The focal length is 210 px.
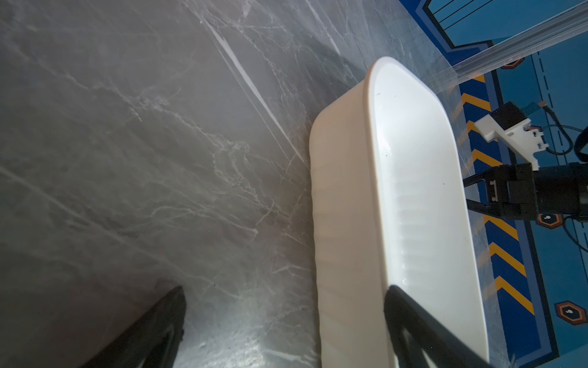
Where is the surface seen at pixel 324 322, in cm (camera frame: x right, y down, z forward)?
(2.4, 9.2, 14.4)

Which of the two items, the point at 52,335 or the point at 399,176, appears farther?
the point at 399,176

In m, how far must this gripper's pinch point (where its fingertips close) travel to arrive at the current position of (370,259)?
0.047

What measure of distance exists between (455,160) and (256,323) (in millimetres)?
228

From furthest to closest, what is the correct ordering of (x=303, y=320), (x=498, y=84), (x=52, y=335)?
(x=498, y=84) → (x=303, y=320) → (x=52, y=335)

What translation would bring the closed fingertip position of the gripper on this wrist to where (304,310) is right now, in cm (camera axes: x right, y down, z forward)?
(1.0, 3.5, 5.0)

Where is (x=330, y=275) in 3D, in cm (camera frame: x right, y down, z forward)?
(2.7, 6.0, 13.9)

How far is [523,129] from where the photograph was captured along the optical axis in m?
0.283

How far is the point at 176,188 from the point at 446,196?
0.246 metres

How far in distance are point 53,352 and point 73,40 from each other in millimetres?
120

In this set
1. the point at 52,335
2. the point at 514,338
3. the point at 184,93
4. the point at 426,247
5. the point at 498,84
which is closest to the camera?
the point at 52,335

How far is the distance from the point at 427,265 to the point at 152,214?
0.264 meters

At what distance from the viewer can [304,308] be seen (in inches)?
5.73

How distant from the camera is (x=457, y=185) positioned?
20.8cm

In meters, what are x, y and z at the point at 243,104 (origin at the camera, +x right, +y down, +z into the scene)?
(-0.032, -0.049, 0.141)

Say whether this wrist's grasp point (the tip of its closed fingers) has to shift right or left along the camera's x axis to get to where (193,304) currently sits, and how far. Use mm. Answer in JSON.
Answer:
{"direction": "left", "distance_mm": 49}

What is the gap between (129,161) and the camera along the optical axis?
98 millimetres

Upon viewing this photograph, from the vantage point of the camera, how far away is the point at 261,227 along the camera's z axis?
13.5 cm

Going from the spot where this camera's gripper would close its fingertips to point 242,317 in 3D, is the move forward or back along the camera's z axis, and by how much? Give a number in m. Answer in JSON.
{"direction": "forward", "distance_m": 0.023}

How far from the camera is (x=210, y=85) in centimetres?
12.9

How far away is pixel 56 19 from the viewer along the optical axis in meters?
0.090

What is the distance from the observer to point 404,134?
8.94 inches

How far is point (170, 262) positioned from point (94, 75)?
90 mm

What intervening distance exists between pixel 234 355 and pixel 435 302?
21.5 centimetres

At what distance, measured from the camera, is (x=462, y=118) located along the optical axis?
0.558 metres

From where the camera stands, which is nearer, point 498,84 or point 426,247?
point 426,247

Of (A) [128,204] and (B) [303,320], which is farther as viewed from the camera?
(B) [303,320]
